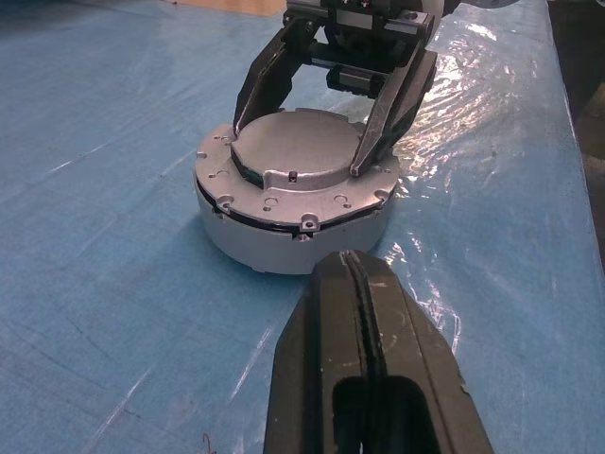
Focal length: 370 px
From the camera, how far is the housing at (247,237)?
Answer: 5.8 in.
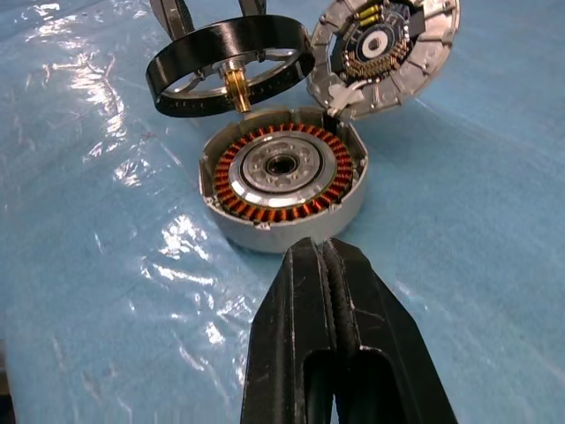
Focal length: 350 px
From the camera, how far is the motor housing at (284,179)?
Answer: 7.4 in.
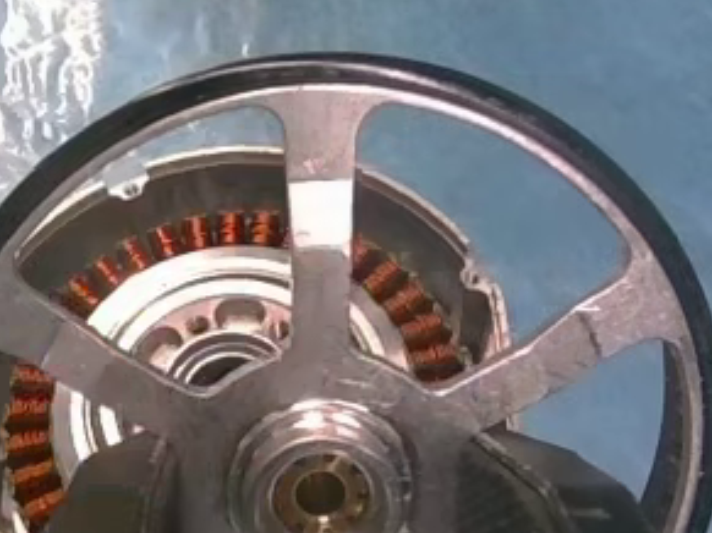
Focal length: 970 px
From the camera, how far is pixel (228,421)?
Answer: 3.9 in.
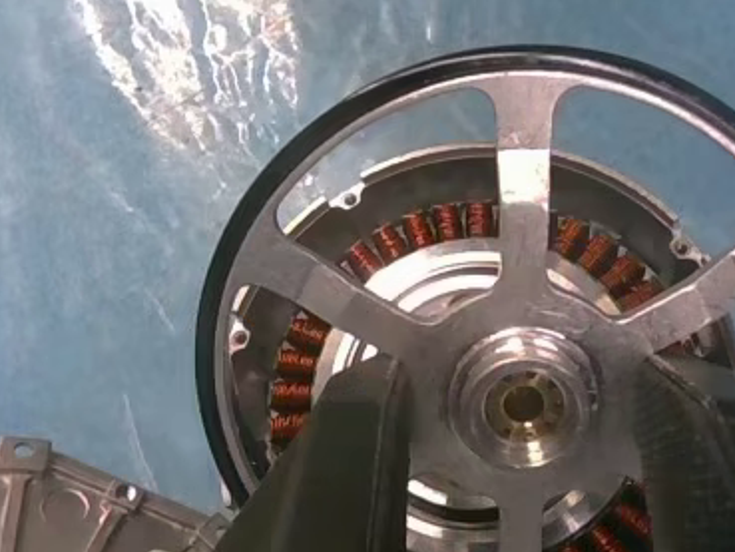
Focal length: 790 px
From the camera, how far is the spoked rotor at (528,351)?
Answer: 3.7 in.
